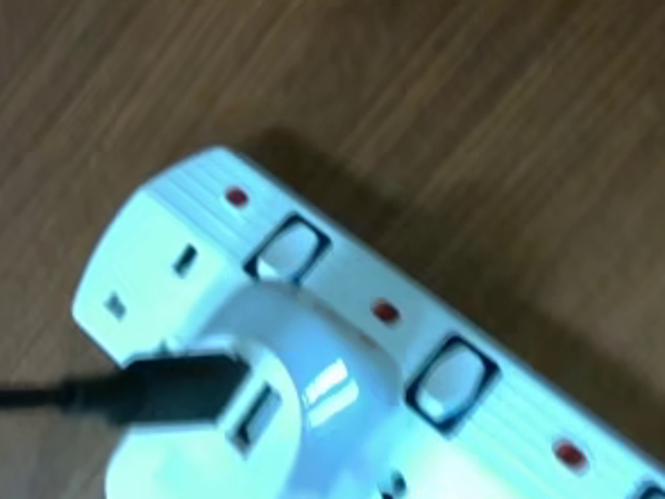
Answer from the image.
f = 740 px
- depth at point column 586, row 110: 0.185 m
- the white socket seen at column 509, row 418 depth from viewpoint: 0.162 m
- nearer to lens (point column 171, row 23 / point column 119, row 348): point column 119, row 348
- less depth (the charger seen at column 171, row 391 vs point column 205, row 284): the charger seen at column 171, row 391
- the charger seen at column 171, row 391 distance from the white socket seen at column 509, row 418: 0.075 m
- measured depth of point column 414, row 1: 0.211 m
